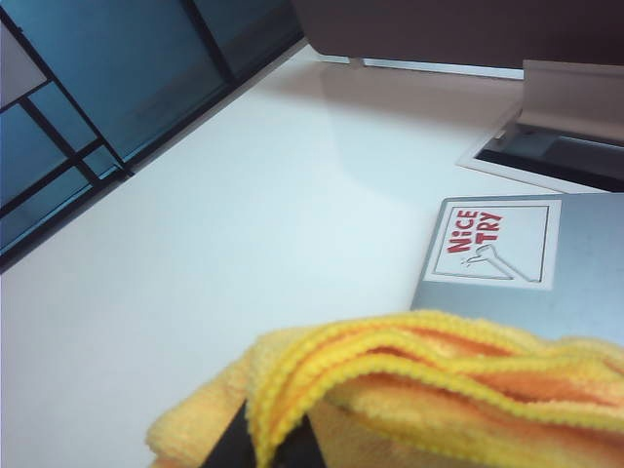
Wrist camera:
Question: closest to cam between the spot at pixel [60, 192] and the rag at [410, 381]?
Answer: The rag at [410, 381].

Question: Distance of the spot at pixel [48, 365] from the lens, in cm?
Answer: 49.3 cm.

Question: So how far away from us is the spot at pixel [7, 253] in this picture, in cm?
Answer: 238.7 cm.

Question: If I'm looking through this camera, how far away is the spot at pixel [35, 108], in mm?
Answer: 2359 mm.

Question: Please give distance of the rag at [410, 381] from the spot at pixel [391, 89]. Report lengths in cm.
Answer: 59.3 cm.

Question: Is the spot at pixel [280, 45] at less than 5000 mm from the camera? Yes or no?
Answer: Yes.

